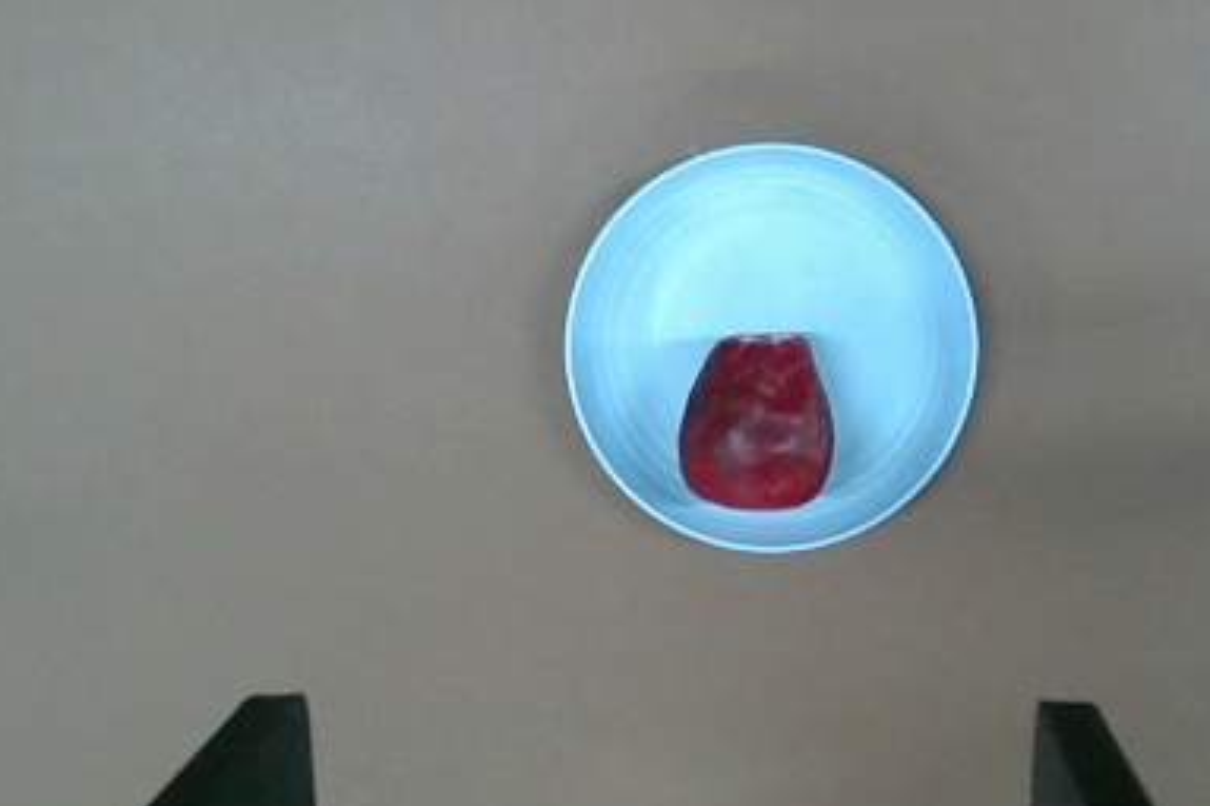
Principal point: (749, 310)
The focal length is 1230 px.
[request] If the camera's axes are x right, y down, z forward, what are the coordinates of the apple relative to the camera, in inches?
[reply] (0.1, 1.9, 21.5)
